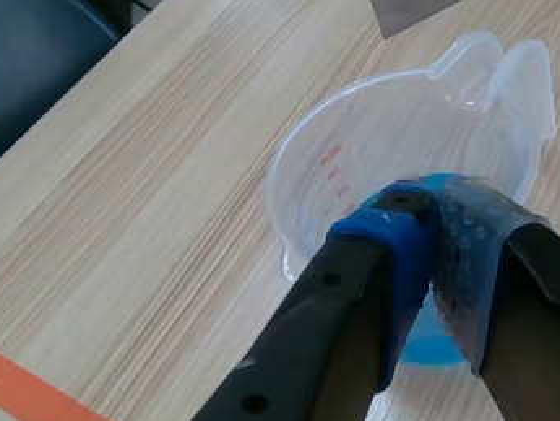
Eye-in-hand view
### depth from camera for the point at (119, 403)
A rough figure will do. Tell me briefly.
299 mm.

### depth from camera for the point at (47, 49)
A rough figure will do. Tell me briefly.
532 mm.

### depth from camera for the point at (132, 169)
A rough figure will do. Tell me briefly.
412 mm.

### depth from camera for the point at (443, 116)
A rough figure will do. Tell me briefly.
240 mm.

### depth from camera for the point at (528, 394)
A rough figure will do. Tell me briefly.
94 mm.

